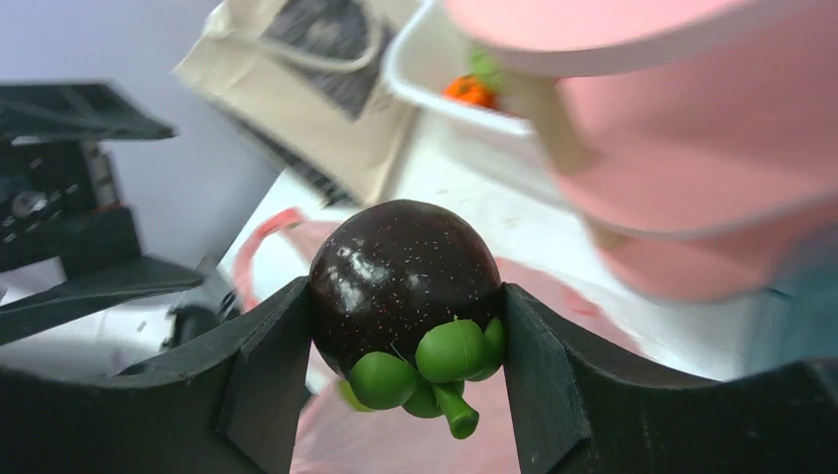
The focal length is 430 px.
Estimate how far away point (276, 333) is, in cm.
10.1
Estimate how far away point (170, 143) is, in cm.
76.9
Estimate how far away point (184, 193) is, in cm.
82.5
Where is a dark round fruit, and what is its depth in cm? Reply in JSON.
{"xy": [402, 274], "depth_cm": 11.8}
